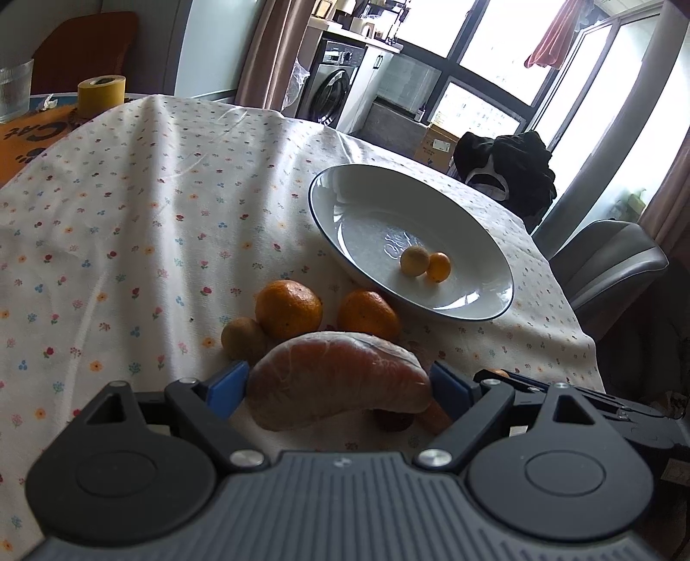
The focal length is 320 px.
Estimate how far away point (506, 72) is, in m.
1.97
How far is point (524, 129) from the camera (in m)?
2.18
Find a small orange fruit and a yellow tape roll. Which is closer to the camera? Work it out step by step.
Small orange fruit: pixel (288, 310), depth ≈ 17.7 cm
Yellow tape roll: pixel (99, 94), depth ≈ 29.5 cm
Compare the depths: 17.7 < 29.5
Answer: small orange fruit
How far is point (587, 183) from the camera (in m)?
0.96
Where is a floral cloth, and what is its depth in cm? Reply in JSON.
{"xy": [145, 232], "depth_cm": 20.3}
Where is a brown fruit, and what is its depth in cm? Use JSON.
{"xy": [243, 339], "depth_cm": 16.8}
